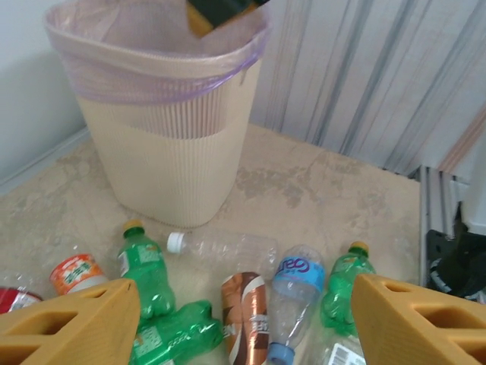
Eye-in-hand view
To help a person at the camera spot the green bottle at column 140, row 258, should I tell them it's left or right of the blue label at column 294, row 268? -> Left.
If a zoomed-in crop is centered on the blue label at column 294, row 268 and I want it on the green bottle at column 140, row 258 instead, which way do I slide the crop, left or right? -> Left.
